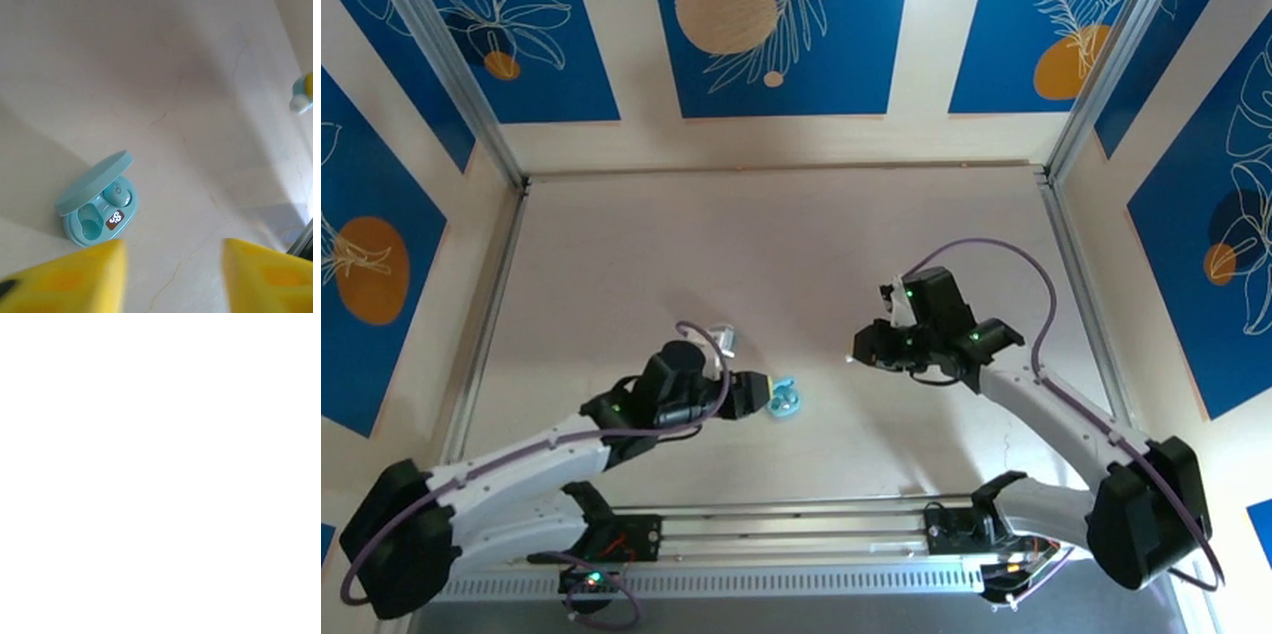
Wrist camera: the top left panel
Operator: How far into the scene is the pale blue charging case at <98, 208>, counting from the camera? Report lengths in cm. Digits only.
Robot: 18.2
Operator: How far into the scene is pixel <210, 100>, counting from the camera? Report lengths in cm. Digits only.
Robot: 32.3
Operator: How far into the scene is pixel <61, 289>, counting from the camera? Report lengths in cm. Digits only.
Robot: 6.2
Operator: How far into the scene is pixel <164, 146>, counting from the camera? Report lengths in cm. Digits only.
Robot: 25.7
Operator: How far into the scene is pixel <66, 274>, counting from the camera? Report lengths in cm. Digits only.
Robot: 7.2
Operator: How far into the scene is pixel <109, 155>, counting from the camera? Report lengths in cm. Digits only.
Robot: 21.7
